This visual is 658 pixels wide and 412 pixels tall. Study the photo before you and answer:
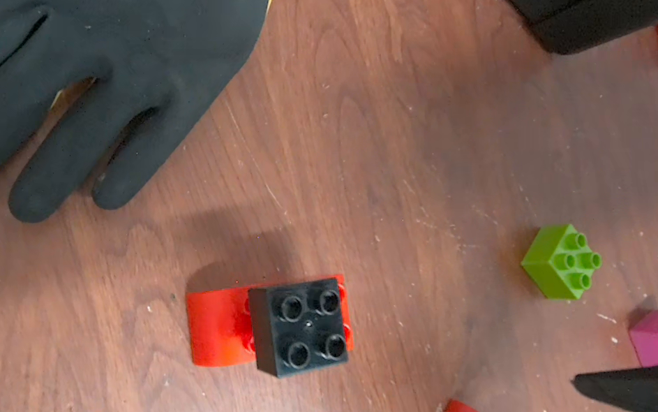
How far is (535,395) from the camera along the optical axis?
12.87 inches

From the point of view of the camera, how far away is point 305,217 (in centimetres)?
25.5

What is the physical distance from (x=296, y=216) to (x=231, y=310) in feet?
0.22

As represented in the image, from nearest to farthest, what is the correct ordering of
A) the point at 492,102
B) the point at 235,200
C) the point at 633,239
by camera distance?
1. the point at 235,200
2. the point at 492,102
3. the point at 633,239

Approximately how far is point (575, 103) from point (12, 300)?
38.1 centimetres

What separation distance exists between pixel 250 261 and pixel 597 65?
1.021 ft

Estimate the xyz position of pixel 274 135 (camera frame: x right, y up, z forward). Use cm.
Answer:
(-3.1, 3.5, 25.1)

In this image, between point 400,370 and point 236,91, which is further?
point 400,370

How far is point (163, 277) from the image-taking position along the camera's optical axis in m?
0.21

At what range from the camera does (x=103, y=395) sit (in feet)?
0.61

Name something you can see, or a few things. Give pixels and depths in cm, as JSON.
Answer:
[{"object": "black brick", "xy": [298, 327], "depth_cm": 18.1}, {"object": "glove", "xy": [125, 10], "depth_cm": 20.1}, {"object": "red curved brick", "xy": [217, 327], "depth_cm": 20.4}]

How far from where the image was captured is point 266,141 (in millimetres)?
248

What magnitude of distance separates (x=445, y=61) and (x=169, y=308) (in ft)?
0.74

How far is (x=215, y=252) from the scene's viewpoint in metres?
0.22

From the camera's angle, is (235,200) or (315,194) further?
(315,194)

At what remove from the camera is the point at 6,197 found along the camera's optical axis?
0.17 metres

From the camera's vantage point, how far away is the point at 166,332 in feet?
0.68

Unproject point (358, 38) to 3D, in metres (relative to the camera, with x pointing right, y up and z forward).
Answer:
(0.013, 0.091, 0.290)
